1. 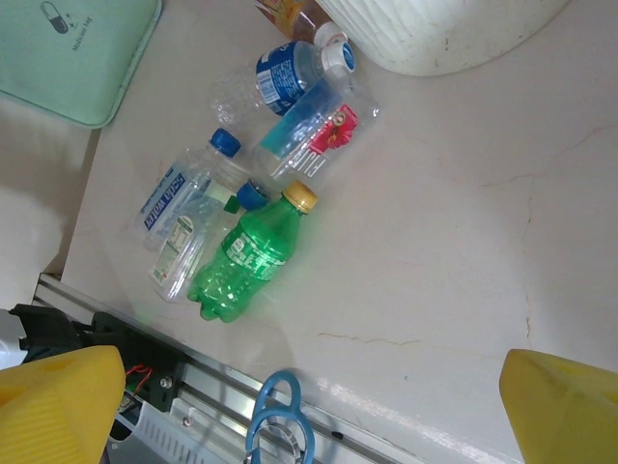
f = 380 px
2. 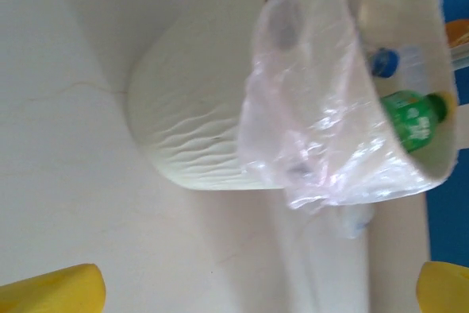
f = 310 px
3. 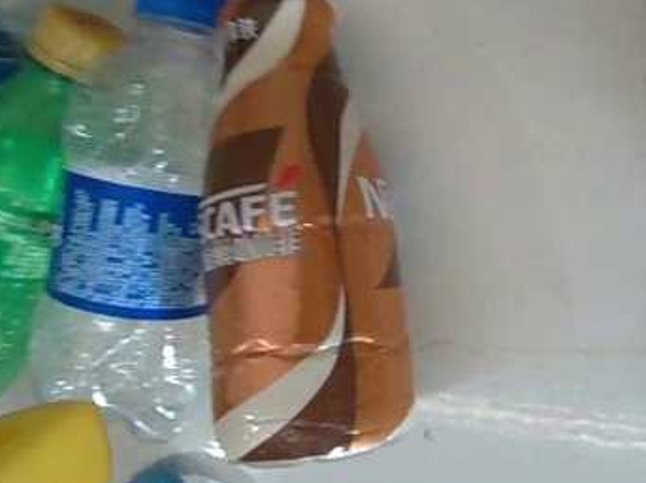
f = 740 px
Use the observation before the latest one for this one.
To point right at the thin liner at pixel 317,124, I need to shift 4 cm to the right and 1 cm up.
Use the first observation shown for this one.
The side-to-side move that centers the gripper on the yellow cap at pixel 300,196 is 1 cm to the left.
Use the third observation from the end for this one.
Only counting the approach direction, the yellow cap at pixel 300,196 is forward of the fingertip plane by 25 cm.
